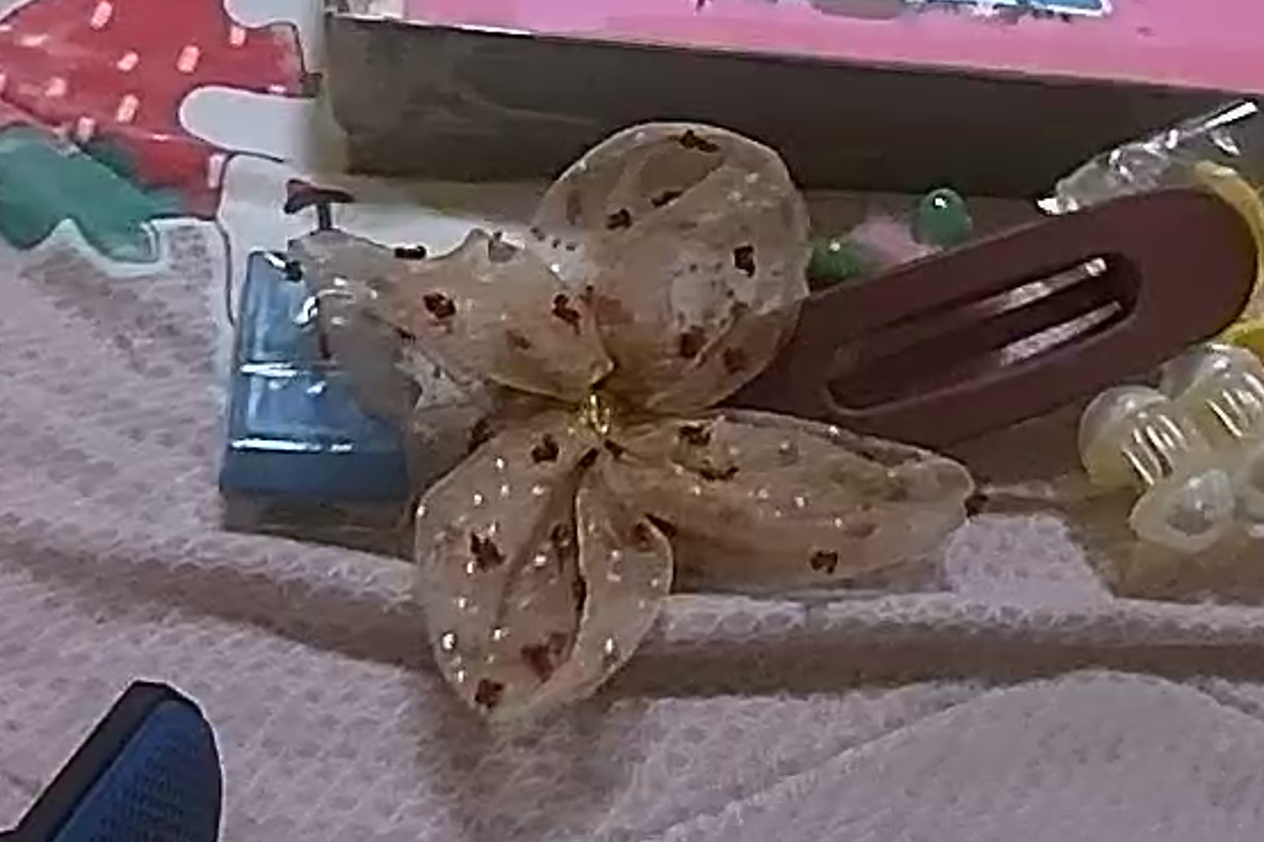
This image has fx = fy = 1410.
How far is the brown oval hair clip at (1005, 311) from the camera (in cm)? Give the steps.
Actual size ≈ 3.4 cm
Endpoints: (981, 238), (1041, 420)
Size in pixels = √((1041 − 981)² + (420 − 238)²) = 192 px
Depth = focal length × actual size / size in pixels = 1410 × 3.4 / 192 = 25.0 cm
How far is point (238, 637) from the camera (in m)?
0.209
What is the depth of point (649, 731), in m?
0.215
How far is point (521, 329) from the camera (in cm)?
21.5
